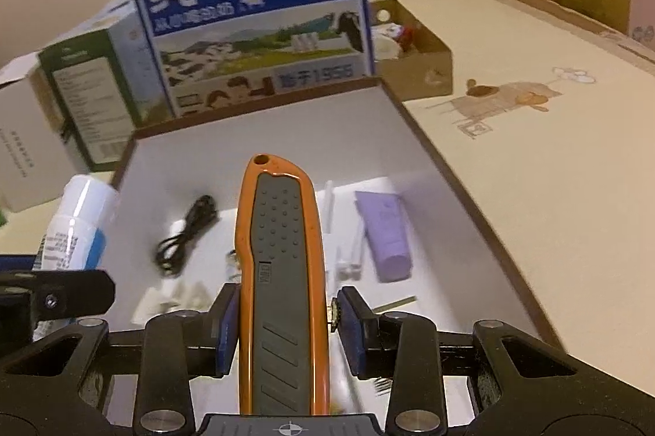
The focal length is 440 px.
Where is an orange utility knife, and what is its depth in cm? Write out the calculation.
Location: (281, 289)
Endpoints: (242, 285), (325, 283)
Apparent span = sqrt((325 - 242)**2 + (285 - 283)**2) = 83 px
True span ~ 2.6 cm
Distance = focal length * true span / apparent span = 440 * 2.6 / 83 = 13.8 cm
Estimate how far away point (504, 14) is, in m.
0.813
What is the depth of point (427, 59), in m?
0.548
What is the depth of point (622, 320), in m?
0.258
